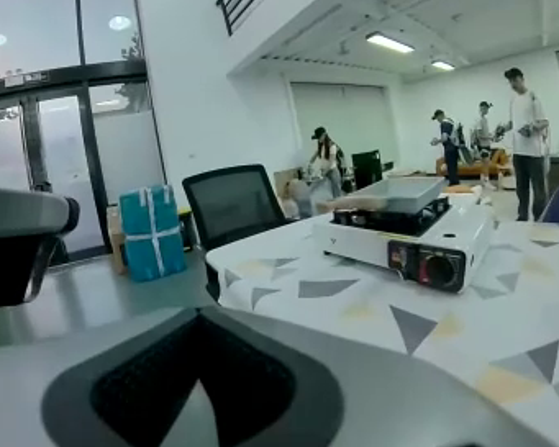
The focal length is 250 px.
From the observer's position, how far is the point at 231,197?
125.9 centimetres

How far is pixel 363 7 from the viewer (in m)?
2.215

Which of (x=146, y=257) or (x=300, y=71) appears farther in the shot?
(x=300, y=71)

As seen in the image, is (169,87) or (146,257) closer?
(146,257)

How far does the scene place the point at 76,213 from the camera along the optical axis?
13.3cm

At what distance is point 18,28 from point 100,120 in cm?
196.0

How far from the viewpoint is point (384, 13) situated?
2.430 metres

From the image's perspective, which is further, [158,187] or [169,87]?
[169,87]

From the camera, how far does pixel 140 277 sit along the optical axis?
212.3cm

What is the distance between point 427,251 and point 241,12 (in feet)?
12.516

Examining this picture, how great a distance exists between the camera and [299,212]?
4.052 metres

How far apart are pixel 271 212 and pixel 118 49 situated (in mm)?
3401

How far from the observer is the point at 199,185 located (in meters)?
1.181

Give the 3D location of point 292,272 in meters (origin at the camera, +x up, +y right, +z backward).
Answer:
(-0.107, 0.030, -0.560)

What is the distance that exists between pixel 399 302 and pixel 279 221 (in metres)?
0.956

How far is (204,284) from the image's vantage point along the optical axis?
6.913 feet

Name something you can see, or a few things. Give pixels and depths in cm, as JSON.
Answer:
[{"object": "stove", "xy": [410, 243], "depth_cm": 42.9}, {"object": "pan", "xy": [397, 198], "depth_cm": 49.9}]

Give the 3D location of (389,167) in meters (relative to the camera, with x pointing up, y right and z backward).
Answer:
(1.281, 2.720, -6.079)
